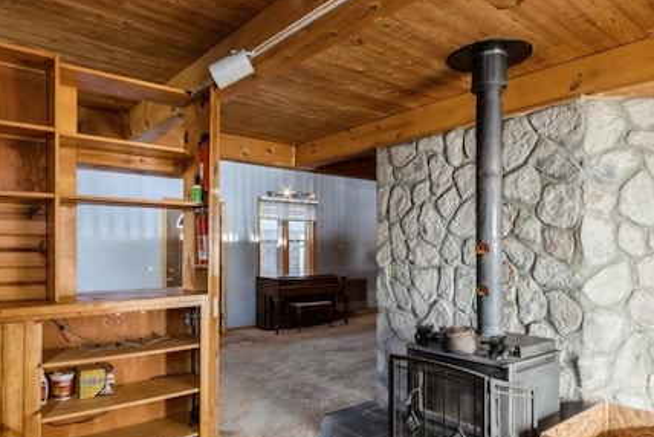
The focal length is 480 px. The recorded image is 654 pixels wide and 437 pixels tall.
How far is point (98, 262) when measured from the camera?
6078 mm

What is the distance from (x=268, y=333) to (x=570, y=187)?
5097mm

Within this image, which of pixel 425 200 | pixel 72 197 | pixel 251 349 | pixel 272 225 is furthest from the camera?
pixel 272 225

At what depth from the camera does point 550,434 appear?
6.67ft

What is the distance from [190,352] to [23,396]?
949 millimetres

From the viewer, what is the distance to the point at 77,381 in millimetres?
2269

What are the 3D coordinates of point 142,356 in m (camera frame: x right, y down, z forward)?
(-1.03, 0.78, 2.58)

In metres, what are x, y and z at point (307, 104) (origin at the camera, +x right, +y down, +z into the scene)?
(-0.14, -0.81, 3.54)

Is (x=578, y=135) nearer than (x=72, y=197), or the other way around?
(x=72, y=197)

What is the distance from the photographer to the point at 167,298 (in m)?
2.33

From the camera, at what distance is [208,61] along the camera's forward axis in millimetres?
2622

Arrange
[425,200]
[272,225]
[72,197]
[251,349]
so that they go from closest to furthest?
[72,197] → [425,200] → [251,349] → [272,225]

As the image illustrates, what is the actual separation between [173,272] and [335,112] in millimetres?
4085

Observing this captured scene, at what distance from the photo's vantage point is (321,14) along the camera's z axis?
6.23 feet

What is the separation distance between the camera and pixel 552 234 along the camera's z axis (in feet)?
9.45

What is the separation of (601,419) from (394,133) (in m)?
2.34

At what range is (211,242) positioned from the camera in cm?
256

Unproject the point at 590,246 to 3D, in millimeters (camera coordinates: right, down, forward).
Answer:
(1489, 169, 2747)

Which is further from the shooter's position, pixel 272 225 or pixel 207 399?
pixel 272 225

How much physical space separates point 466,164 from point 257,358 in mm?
3323

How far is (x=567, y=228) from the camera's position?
111 inches

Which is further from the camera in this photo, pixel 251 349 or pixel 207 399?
pixel 251 349

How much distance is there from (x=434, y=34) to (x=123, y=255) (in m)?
5.23
